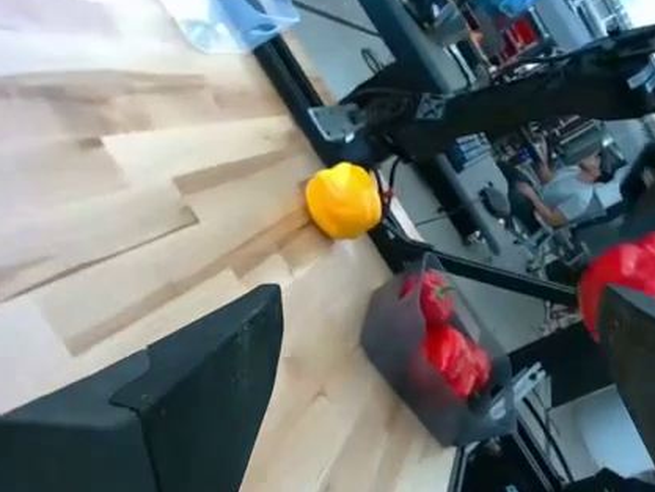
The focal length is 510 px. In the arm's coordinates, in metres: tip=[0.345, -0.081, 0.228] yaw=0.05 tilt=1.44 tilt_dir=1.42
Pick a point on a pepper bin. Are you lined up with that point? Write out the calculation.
Pepper bin: pixel (440, 370)
Where the gripper would land if it went straight down: left of the image
Offset right in the image ≈ 0.308 m
Offset up in the image ≈ 0.270 m
Image right, in the arm's axes = (cos(yaw), sin(yaw)) = (cos(0.05), sin(0.05)) = (0.999, 0.050)
Image up, in the arm's axes = (-sin(yaw), cos(yaw)) = (-0.050, 0.999)
Move = offset right × image right + offset up × image up = 0.308 × (0.999, 0.050) + 0.270 × (-0.050, 0.999) = (0.294, 0.285) m
Target = tip + move = (0.345, -0.081) + (0.294, 0.285) = (0.639, 0.204) m
Distance to move = √(0.294² + 0.285²) = 0.409 m
Lined up (within 0.02 m)? 0.409 ≥ 0.02, so no
